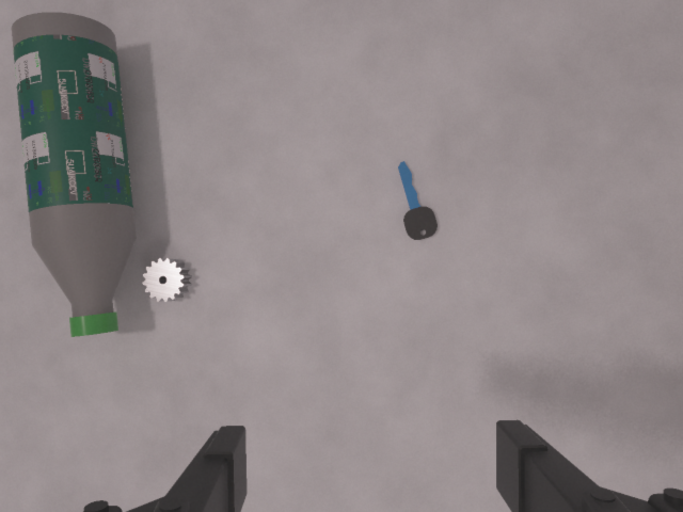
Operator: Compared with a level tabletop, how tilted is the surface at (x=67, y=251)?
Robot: 27 deg.
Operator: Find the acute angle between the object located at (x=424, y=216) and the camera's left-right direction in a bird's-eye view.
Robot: 74 deg.
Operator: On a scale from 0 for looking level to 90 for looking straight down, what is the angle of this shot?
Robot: 82 deg.
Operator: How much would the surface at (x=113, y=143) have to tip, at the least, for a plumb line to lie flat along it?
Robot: 12 deg.
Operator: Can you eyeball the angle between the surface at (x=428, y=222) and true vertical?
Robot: 90 deg.
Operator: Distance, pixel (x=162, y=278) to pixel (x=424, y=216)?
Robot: 193 millimetres.
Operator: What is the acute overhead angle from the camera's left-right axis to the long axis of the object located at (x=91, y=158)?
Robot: 83 deg.
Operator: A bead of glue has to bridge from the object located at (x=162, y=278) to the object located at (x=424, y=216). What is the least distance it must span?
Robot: 160 millimetres.
